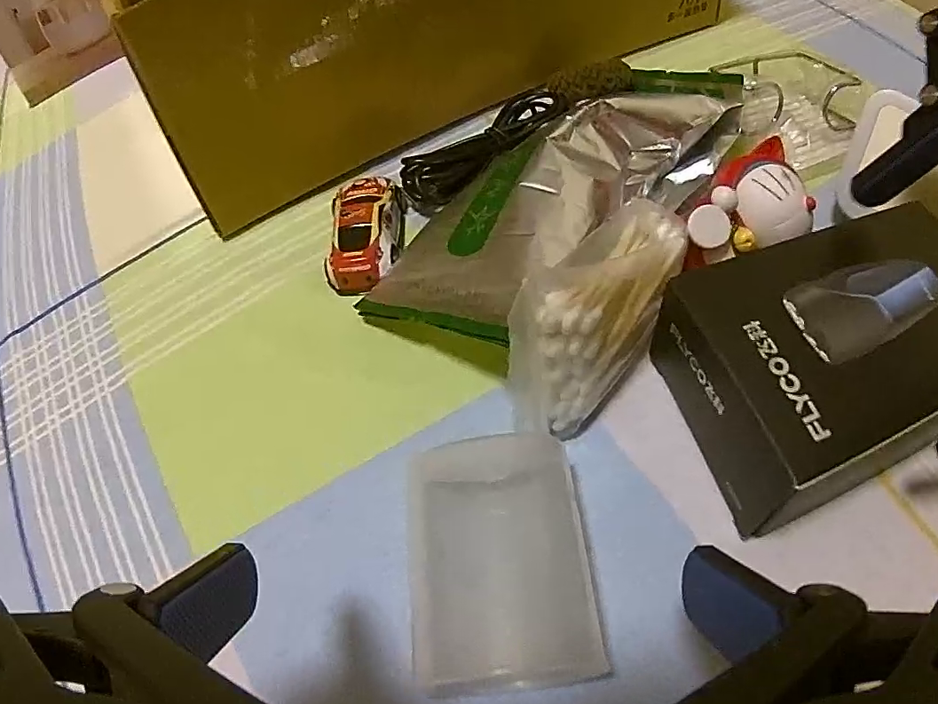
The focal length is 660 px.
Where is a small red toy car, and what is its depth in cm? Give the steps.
Position in the image: (367, 210)
Edges: (333, 232), (401, 240)
Size in the image = √((401 − 333)² + (240 − 232)²) = 68 px
Physical size ≈ 2.9 cm
Distance = focal length × physical size ÷ size in the image = 660 × 2.9 ÷ 68 = 28.1 cm
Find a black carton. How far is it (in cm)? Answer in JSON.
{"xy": [816, 359], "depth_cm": 18.2}
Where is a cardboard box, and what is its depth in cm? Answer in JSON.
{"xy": [323, 2], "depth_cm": 23.1}
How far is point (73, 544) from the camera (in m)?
0.224
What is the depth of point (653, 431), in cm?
22.7
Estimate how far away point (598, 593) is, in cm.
20.0
